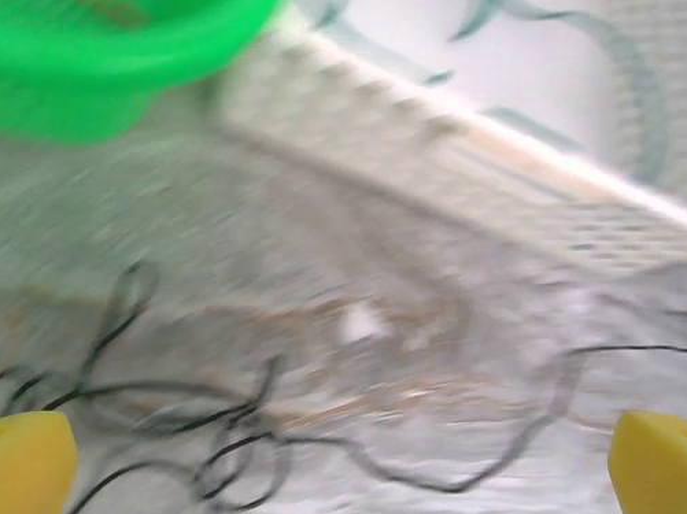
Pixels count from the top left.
For the white basket at (300,95) versus the green basket at (14,0) in the camera frame, the vertical direction is down.
In this photo, the way the green basket at (14,0) must go, left or right, to reach the white basket at (300,95) is right.
